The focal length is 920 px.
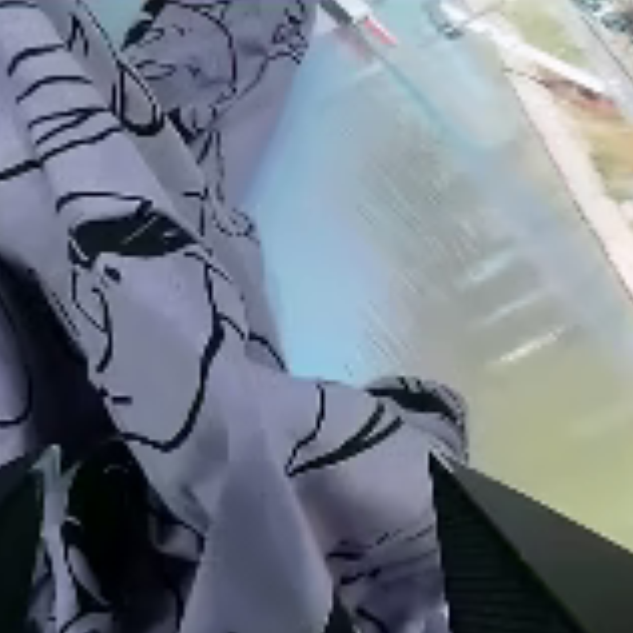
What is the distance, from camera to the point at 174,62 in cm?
64.0

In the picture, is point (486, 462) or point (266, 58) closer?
point (486, 462)

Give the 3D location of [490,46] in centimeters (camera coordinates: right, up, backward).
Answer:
(11.2, 17.6, -62.7)

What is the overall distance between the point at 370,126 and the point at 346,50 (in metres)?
0.082

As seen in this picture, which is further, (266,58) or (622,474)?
(266,58)

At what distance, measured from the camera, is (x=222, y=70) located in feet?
2.127

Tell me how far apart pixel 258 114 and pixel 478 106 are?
14.4cm

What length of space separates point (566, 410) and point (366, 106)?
0.262 m

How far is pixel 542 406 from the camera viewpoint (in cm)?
45.6

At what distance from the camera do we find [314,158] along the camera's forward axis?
600 mm

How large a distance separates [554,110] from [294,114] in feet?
0.545

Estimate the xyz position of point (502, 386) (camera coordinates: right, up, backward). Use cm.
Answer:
(9.2, -3.5, -46.7)

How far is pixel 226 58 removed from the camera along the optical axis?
0.655 meters

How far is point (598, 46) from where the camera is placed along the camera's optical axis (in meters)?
0.604

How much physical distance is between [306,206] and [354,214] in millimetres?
32

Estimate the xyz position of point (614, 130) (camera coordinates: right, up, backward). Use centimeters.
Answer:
(17.1, 10.7, -55.8)

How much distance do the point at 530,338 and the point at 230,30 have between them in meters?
0.336

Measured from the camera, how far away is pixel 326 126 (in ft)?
2.020

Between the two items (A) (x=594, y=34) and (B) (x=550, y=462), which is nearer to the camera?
(B) (x=550, y=462)

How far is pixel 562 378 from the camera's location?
0.463m

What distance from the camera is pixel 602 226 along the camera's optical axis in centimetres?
51.8
